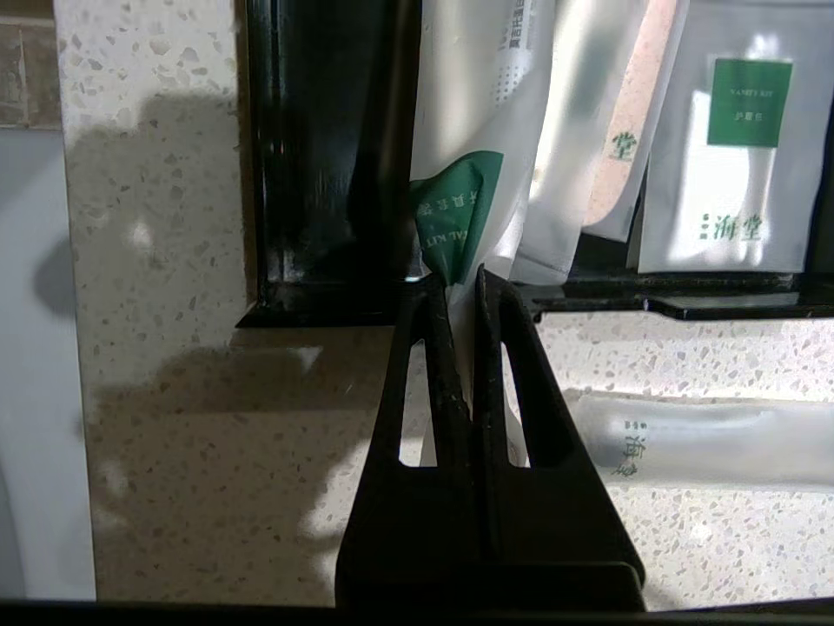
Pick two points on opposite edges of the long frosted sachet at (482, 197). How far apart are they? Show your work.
Physical size ~ 3.1 cm
Opposite edges: (409, 192), (526, 201)
Size in the image = sqrt((526 - 409)**2 + (201 - 192)**2) = 117 px
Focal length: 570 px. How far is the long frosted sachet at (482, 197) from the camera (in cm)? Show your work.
Distance = focal length * physical size / size in the image = 570 * 3.1 / 117 = 15.1 cm
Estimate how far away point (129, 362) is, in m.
0.199
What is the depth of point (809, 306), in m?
0.172
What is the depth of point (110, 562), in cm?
21.2
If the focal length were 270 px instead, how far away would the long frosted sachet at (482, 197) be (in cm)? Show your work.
Distance = focal length * physical size / size in the image = 270 * 3.1 / 117 = 7.2 cm
